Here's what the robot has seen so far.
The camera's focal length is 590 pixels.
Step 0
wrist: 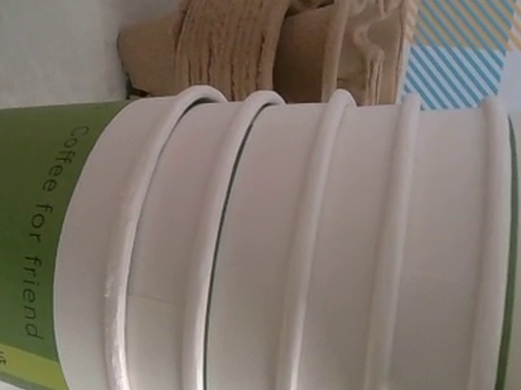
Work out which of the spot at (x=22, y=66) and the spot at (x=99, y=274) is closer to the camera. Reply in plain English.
Of the spot at (x=99, y=274) and the spot at (x=22, y=66), the one nearer the lens is the spot at (x=99, y=274).

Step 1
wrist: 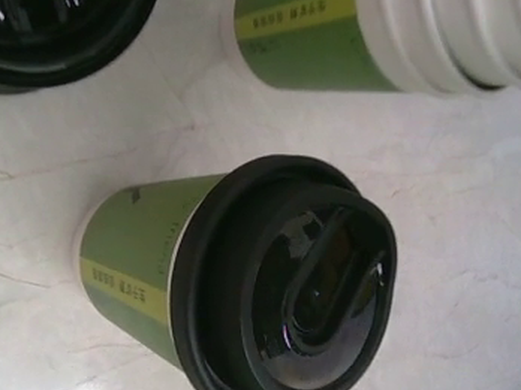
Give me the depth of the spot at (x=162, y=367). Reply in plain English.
Measured from the camera, the spot at (x=162, y=367) is 28.9 centimetres away.

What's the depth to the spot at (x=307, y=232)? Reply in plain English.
From the look of it, the spot at (x=307, y=232) is 18.1 centimetres from the camera.

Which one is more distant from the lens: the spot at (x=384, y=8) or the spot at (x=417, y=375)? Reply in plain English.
Seen from the camera, of the spot at (x=384, y=8) and the spot at (x=417, y=375) the further one is the spot at (x=417, y=375).

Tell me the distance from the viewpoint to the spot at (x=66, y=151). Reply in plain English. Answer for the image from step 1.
The estimated depth of the spot at (x=66, y=151) from the camera is 25.1 centimetres.

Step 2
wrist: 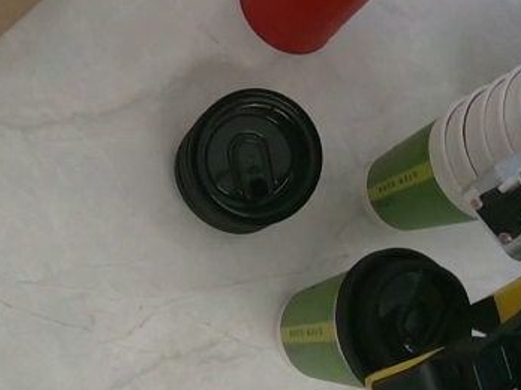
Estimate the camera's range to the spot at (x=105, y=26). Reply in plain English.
Seen from the camera, the spot at (x=105, y=26) lies at a depth of 43.3 centimetres.

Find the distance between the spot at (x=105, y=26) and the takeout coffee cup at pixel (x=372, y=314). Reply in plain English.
From the spot at (x=105, y=26) to the takeout coffee cup at pixel (x=372, y=314) it is 28.1 centimetres.

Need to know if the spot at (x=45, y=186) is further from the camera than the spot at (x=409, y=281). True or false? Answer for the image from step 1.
false

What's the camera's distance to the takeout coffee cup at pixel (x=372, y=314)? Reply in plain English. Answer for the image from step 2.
Seen from the camera, the takeout coffee cup at pixel (x=372, y=314) lies at a depth of 32.7 centimetres.

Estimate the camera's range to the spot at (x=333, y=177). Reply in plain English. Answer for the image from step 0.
The spot at (x=333, y=177) appears at a camera distance of 10.5 centimetres.

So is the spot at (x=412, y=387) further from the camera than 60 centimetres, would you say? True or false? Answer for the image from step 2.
false

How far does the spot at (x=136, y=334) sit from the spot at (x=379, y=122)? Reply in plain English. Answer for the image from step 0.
As the crow flies, the spot at (x=379, y=122) to the spot at (x=136, y=334) is 6.0 centimetres.

